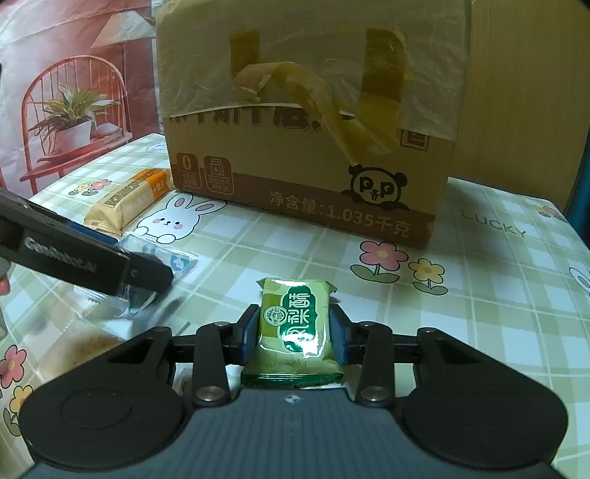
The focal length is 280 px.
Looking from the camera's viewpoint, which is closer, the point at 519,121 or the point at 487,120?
the point at 519,121

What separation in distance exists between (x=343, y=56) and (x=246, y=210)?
0.576 ft

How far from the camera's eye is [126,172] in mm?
393

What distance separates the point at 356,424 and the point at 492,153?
610mm

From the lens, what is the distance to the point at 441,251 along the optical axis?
0.746 feet

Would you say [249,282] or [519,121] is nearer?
[249,282]

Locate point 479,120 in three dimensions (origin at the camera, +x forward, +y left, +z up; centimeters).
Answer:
(44.8, -37.9, 24.6)

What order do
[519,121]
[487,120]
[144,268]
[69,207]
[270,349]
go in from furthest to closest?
[487,120]
[519,121]
[69,207]
[144,268]
[270,349]

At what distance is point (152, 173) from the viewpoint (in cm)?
30.4

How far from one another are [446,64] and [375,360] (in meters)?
0.18

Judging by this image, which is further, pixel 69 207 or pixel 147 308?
pixel 69 207

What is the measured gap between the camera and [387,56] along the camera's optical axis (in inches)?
6.07

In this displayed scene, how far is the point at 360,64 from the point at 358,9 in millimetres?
43

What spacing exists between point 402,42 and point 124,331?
0.27 meters

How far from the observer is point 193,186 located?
0.30 metres

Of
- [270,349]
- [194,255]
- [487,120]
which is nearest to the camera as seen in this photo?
[270,349]

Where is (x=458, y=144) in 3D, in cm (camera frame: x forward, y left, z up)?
(50.9, -35.4, 20.7)

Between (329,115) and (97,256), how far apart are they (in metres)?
0.14

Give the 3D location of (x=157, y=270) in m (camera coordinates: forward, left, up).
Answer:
(0.159, 0.085, -0.019)

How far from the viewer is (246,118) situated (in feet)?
0.75

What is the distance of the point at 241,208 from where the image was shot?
28.7cm

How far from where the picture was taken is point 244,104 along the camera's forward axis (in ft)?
0.72

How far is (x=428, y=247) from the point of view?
0.23 metres
